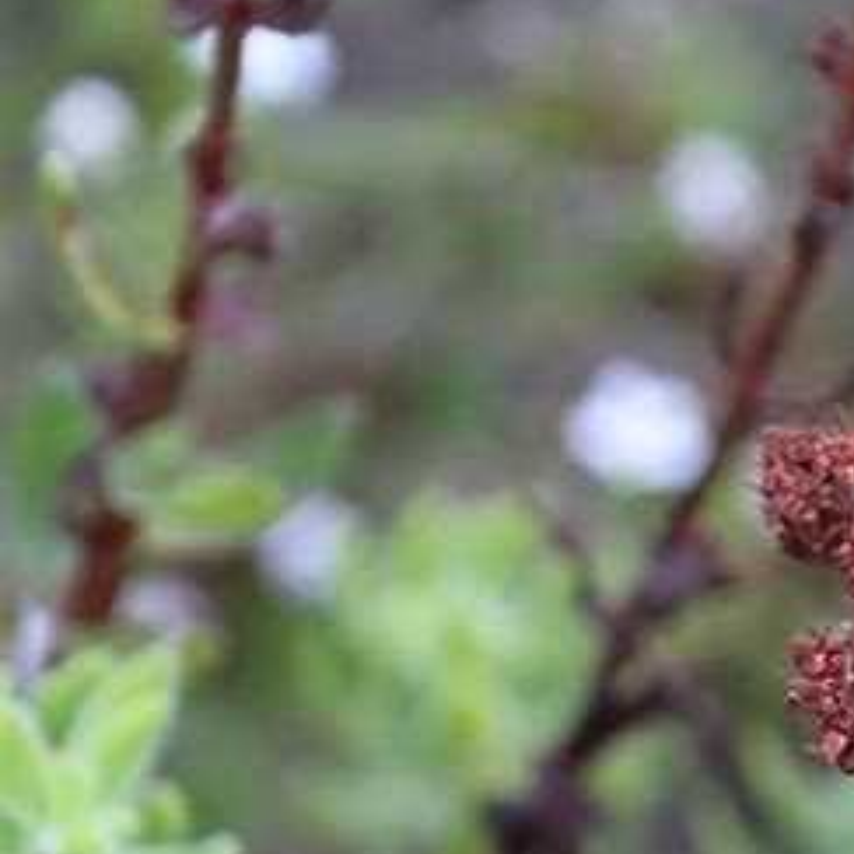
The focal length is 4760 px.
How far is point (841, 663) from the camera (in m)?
0.31
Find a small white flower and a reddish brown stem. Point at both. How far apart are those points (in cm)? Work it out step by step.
Small white flower: pixel (638, 428), depth ≈ 53.9 cm
Reddish brown stem: pixel (659, 575), depth ≈ 40.6 cm
Gap in the image plane ≈ 2.3 cm
Depth gap = 53.9 − 40.6 = 13.3 cm
Straight-line distance = √(gap in the image plane² + depth gap²) = √(2.3² + 13.3²) = 13.5 cm
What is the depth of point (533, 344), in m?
0.62
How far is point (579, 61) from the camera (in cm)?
62.1
